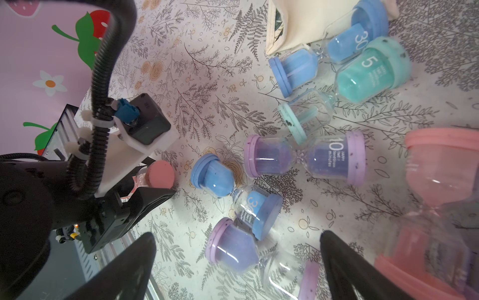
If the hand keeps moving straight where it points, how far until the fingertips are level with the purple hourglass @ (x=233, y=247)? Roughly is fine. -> Roughly 4 cm
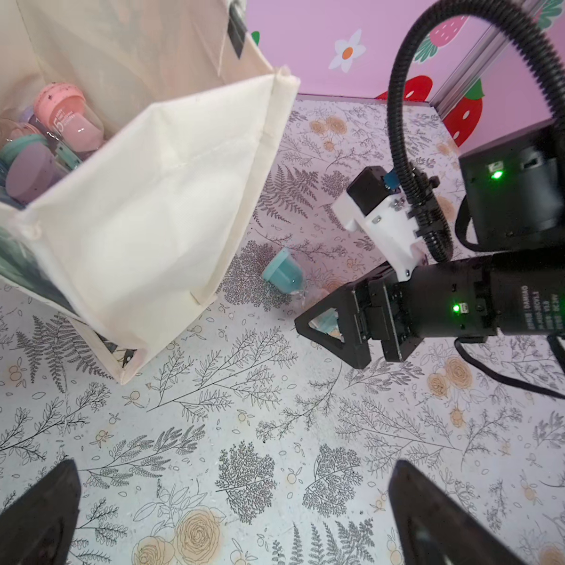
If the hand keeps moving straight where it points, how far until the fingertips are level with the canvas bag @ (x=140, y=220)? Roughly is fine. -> Roughly 7 cm
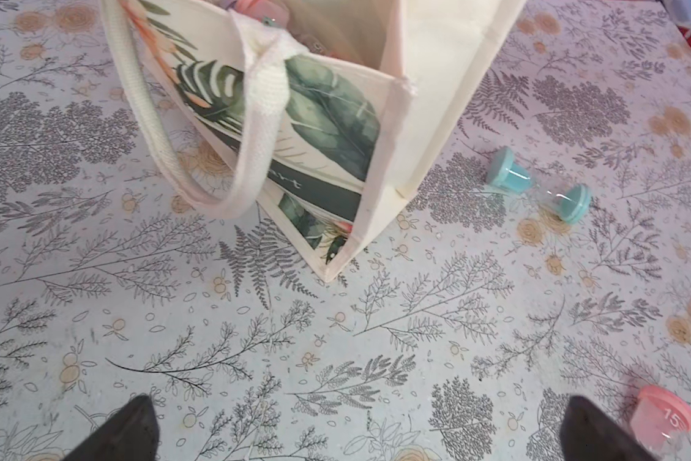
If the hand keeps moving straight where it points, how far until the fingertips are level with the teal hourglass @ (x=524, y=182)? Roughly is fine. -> Roughly 32 cm
